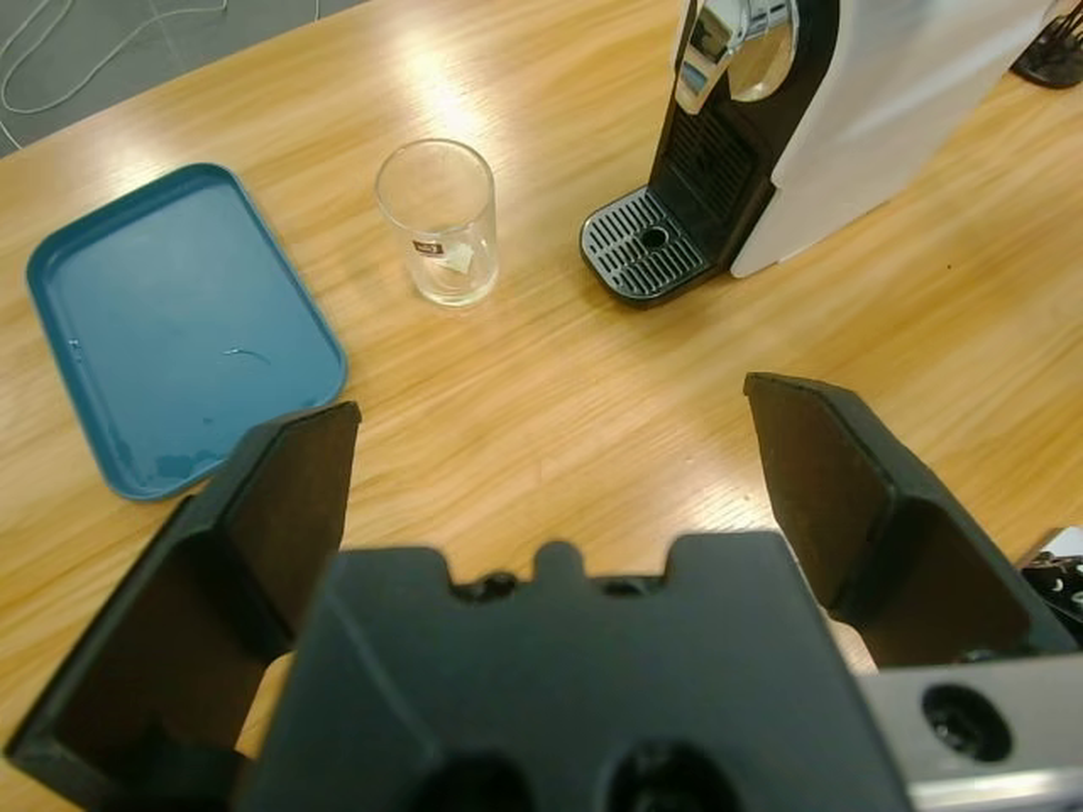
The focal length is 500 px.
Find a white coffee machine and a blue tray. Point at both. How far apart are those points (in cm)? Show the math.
White coffee machine: pixel (809, 105), depth ≈ 23.7 cm
Blue tray: pixel (186, 330), depth ≈ 36.0 cm
Gap across the image ≈ 39.4 cm
Depth gap = 36.0 - 23.7 = 12.3 cm
Straight-line distance = √(gap across the image² + depth gap²) = √(39.4² + 12.3²) = 41.3 cm
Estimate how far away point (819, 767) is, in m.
0.038
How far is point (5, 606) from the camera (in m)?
0.304
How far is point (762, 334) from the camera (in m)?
0.378
